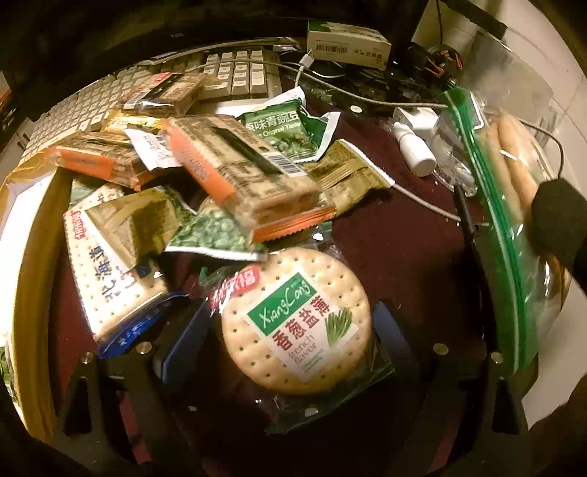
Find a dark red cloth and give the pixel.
(x=396, y=242)
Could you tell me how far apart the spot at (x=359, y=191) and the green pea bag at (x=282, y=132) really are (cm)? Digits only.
7.0
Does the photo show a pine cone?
No
